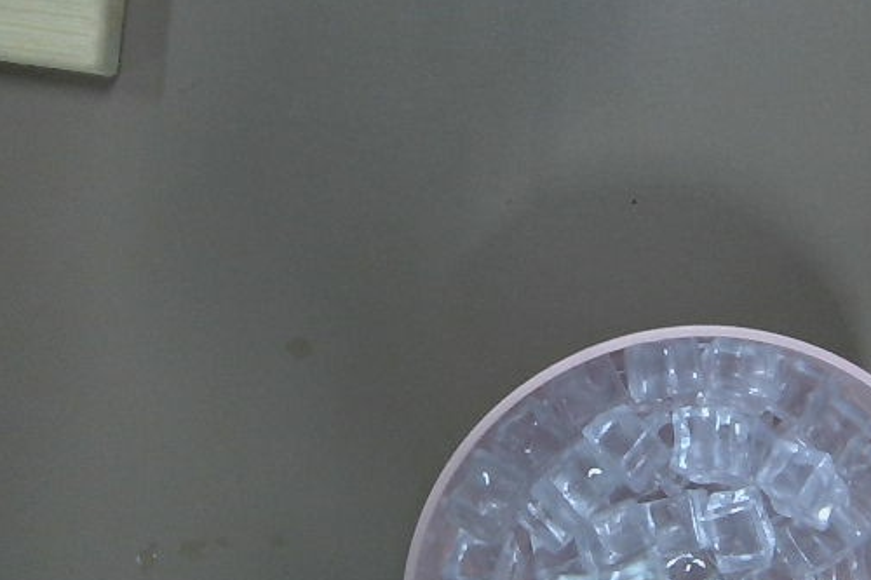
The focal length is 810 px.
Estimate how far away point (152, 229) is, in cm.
35.4
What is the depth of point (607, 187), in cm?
35.1
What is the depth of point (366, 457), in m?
0.36
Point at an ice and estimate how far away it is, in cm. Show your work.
Location: (800, 479)
Edge pixels: (764, 467), (847, 501)
Apparent size = √((847 − 764)² + (501 − 467)²) = 90 px
Real size ≈ 3.2 cm
Distance from the camera = focal length × real size ÷ apparent size = 810 × 3.2 ÷ 90 = 28.8 cm
